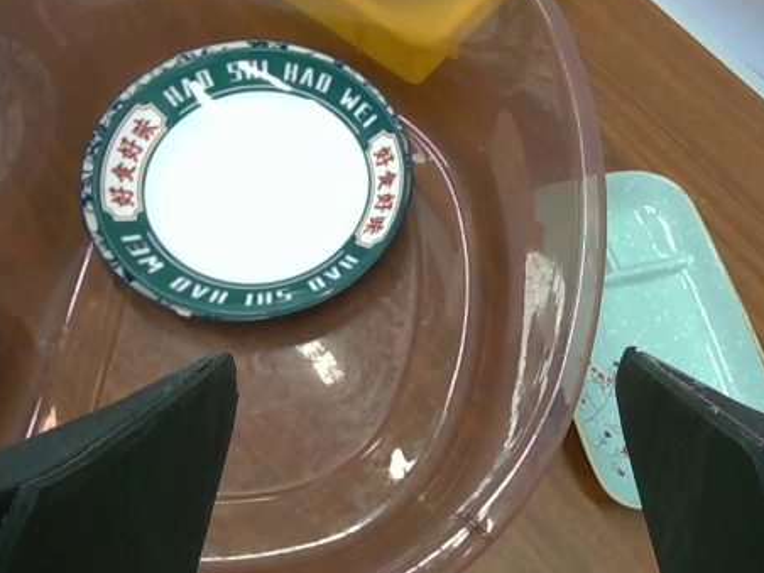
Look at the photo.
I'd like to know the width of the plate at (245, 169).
about 21.0 cm
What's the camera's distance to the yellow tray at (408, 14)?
about 43.7 cm
